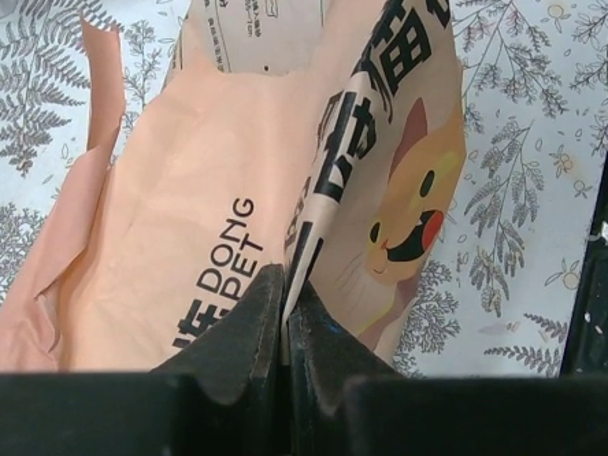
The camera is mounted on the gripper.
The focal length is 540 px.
Q: The spot at pixel column 549, row 107 — depth?
a: 536 millimetres
b: 299 millimetres
A: b
Q: The spot at pixel column 310, row 249 — depth?
a: 218 millimetres
b: 117 millimetres
c: 407 millimetres
d: 62 millimetres
A: b
Q: The spot at pixel column 547, row 136 — depth?
a: 1143 millimetres
b: 581 millimetres
c: 2249 millimetres
d: 295 millimetres
A: d
Q: The spot at pixel column 140, row 266 — depth?
a: 695 millimetres
b: 330 millimetres
c: 156 millimetres
A: c
Q: The spot at pixel column 325, row 10 — depth?
a: 90 millimetres
b: 168 millimetres
A: b
Q: The spot at pixel column 459, row 274 — depth?
a: 398 millimetres
b: 825 millimetres
c: 276 millimetres
d: 573 millimetres
A: c
Q: Estimate the camera's range to the spot at pixel column 540, row 36.
a: 63 millimetres
b: 311 millimetres
c: 107 millimetres
d: 183 millimetres
A: b
